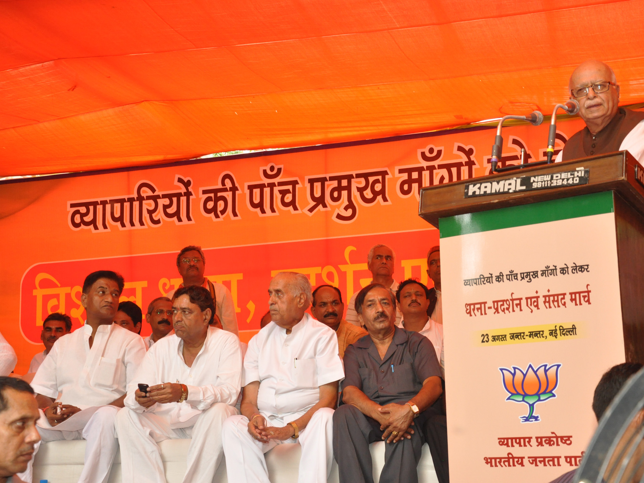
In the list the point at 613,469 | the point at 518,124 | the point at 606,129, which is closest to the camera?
the point at 613,469

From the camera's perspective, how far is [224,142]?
21.3 feet

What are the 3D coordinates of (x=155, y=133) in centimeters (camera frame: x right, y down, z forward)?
(-142, -92, 627)

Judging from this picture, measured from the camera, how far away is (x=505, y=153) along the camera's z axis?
6.25 m

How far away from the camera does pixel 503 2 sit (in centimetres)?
399

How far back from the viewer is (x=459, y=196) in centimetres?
238

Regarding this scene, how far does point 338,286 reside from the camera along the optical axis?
6.65m

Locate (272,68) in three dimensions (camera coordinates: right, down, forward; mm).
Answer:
(-334, -1159, 4926)

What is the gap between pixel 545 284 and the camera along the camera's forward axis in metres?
2.24

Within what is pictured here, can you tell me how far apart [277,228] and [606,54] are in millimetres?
3418

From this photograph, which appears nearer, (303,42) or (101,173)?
(303,42)

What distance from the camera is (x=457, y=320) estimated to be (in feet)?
7.85

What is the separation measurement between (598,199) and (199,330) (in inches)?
122

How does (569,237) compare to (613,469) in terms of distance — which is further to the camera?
(569,237)

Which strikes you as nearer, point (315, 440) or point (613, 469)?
point (613, 469)

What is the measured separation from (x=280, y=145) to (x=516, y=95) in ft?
7.61

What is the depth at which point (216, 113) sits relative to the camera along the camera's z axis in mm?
5838

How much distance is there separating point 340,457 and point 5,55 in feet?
10.7

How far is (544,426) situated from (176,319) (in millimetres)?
2985

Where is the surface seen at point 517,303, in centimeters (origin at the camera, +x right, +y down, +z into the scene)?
(61, 19, 228)

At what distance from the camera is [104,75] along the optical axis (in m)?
5.07

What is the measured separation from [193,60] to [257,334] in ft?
6.00

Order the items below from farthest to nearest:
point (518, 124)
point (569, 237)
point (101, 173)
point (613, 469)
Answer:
point (101, 173)
point (518, 124)
point (569, 237)
point (613, 469)
